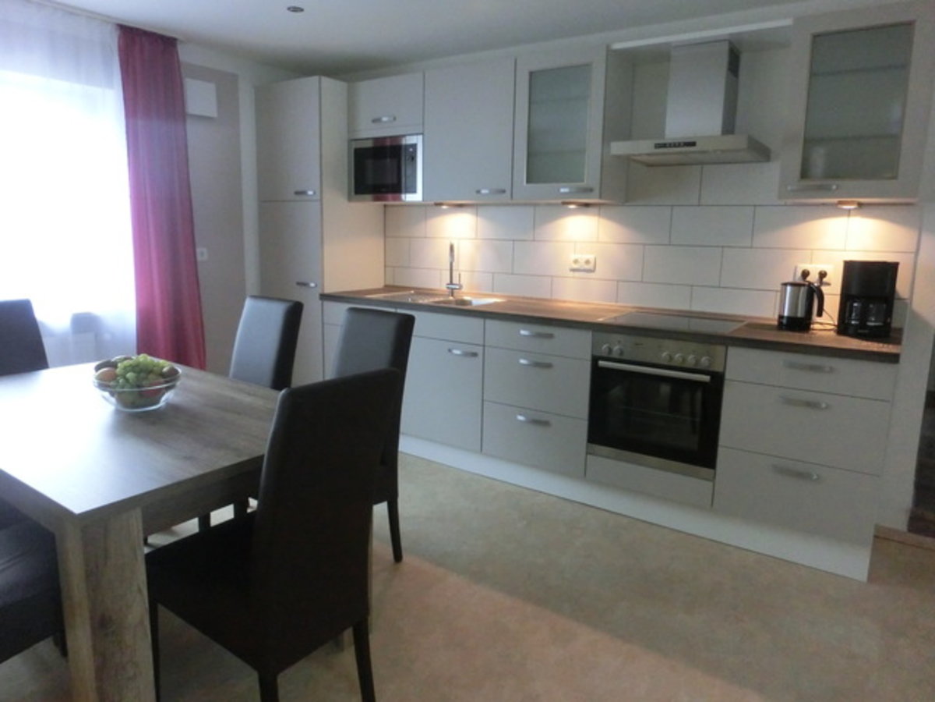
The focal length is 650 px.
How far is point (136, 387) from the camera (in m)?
2.149
